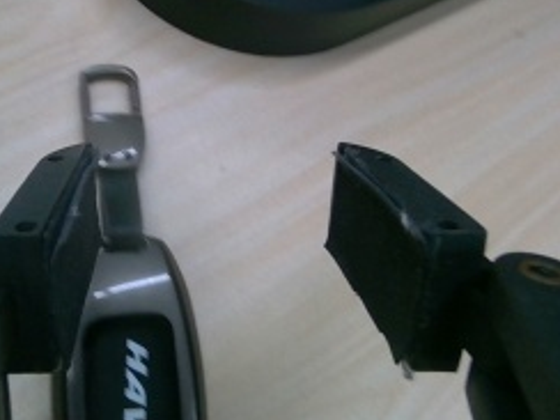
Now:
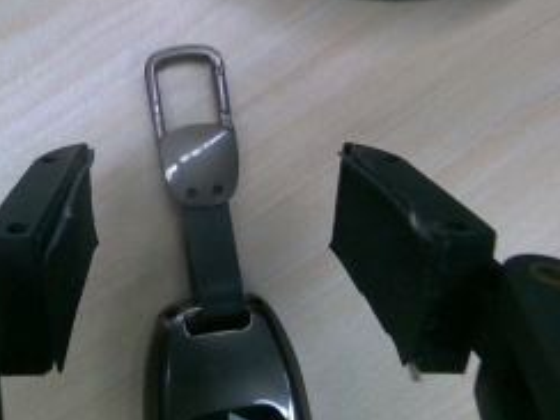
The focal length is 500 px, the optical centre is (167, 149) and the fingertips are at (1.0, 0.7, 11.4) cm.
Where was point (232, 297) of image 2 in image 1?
[137, 234]
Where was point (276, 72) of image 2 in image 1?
[177, 92]
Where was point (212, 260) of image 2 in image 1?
[121, 207]
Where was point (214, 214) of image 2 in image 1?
[124, 176]
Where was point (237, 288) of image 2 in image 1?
[140, 228]
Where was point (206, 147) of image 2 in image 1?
[121, 129]
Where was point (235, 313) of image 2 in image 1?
[136, 242]
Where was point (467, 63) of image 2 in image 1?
[317, 100]
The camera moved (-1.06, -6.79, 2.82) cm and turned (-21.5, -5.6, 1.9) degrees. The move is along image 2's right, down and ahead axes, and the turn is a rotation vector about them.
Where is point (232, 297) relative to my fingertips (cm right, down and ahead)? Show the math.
Same point in image 1: (137, 234)
Lens distortion: small
With the camera's turn undone = (137, 234) rotated by (21.5, 5.6, -1.9) degrees = (186, 44)
Shift in y = 44 - 297 = -253 px
Pixels from centre = 44 - 149 = -105 px
Depth = (focal length · move down - pixels from centre · move ahead) / shift = (500 · (-6.79) - (-105) · 2.82) / (-253) = (-3395 - (-296.1)) / (-253) = -3098.9 / (-253) = 12.2 cm
Right of the camera = (x - centre x) · depth / focal length = (232 - 167) · 12.2 / 500 = 1.6 cm
Down from the camera = (y - centre y) · depth / focal length = (297 - 149) · 12.2 / 500 = 3.6 cm
Offset = (right, down, depth) - fingertips = (1.6, 3.6, 12.2) - (1.0, 0.7, 11.4) = (0.6, 2.9, 0.8) cm
Would closing now pinch that exact spot? no
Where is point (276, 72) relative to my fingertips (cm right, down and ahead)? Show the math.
Same point in image 1: (177, 92)
Lens distortion: small
With the camera's turn undone = (177, 92) rotated by (21.5, 5.6, -1.9) degrees = (226, -119)
Shift in y = -119 - 72 = -191 px
Pixels from centre = -119 - 149 = -268 px
Depth = (focal length · move down - pixels from centre · move ahead) / shift = (500 · (-6.79) - (-268) · 2.82) / (-191) = (-3395 - (-755.76)) / (-191) = -2639.24 / (-191) = 13.8 cm
Right of the camera = (x - centre x) · depth / focal length = (276 - 167) · 13.8 / 500 = 3.0 cm
Down from the camera = (y - centre y) · depth / focal length = (72 - 149) · 13.8 / 500 = -2.1 cm
Offset = (right, down, depth) - fingertips = (3.0, -2.1, 13.8) - (1.0, 0.7, 11.4) = (2.0, -2.8, 2.4) cm
Would closing now pinch that exact spot? no
